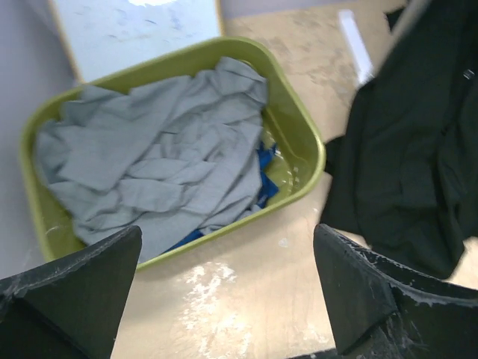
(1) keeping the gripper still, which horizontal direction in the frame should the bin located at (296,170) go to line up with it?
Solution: left
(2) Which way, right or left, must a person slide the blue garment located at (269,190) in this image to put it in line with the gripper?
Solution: left
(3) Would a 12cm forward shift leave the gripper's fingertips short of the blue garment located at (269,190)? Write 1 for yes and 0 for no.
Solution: 1
